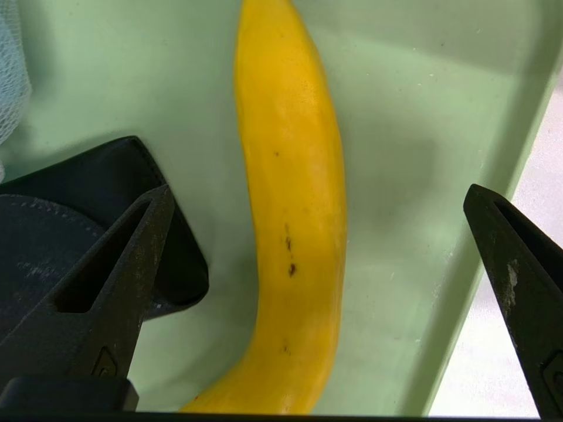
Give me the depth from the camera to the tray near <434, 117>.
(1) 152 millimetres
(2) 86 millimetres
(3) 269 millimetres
(1) 152 millimetres

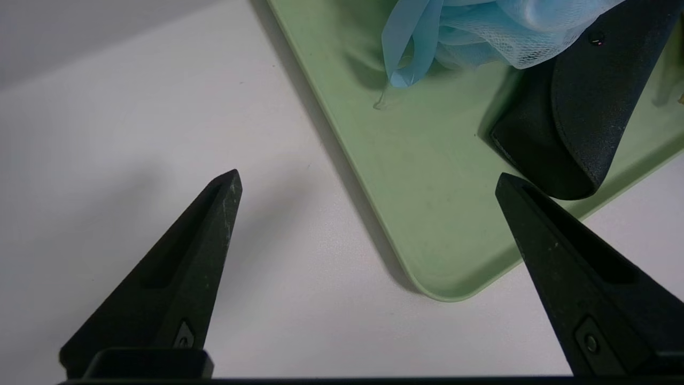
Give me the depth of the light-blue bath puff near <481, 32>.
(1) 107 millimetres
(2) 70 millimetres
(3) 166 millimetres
(3) 166 millimetres

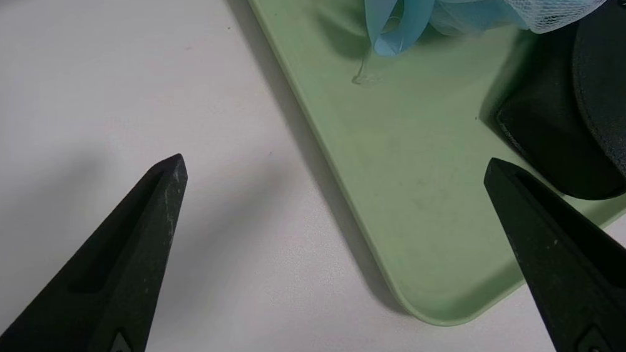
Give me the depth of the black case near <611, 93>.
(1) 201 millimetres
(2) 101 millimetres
(1) 201 millimetres

